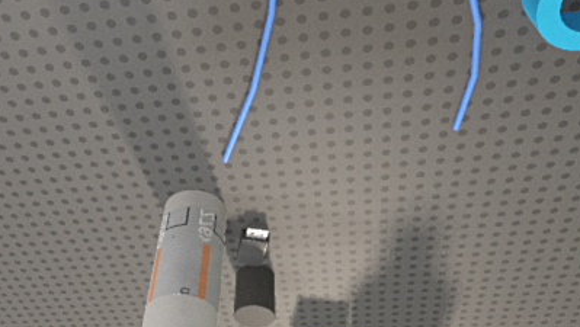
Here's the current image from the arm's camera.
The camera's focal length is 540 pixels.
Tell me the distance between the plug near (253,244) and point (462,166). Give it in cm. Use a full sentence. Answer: The 3D distance between the plug near (253,244) and point (462,166) comes to 14.6 cm.
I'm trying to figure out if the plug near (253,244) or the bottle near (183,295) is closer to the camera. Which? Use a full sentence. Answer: For the plug near (253,244) versus the bottle near (183,295), closer to the camera is the bottle.
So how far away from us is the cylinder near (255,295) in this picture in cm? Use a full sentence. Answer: From the viewpoint of this photo, the cylinder near (255,295) is 39.3 cm away.
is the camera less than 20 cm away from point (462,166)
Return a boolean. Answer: false
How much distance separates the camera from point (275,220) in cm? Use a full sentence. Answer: In this image, the depth of point (275,220) is roughly 37.9 cm.
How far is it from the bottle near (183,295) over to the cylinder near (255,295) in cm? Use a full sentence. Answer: The bottle near (183,295) and the cylinder near (255,295) are 10.3 cm apart.
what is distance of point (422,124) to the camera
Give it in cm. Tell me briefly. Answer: The camera is separated from point (422,124) by 32.2 cm.
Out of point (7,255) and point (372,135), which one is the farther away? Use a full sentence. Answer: Of point (7,255) and point (372,135), the more distant from the viewpoint is point (7,255).
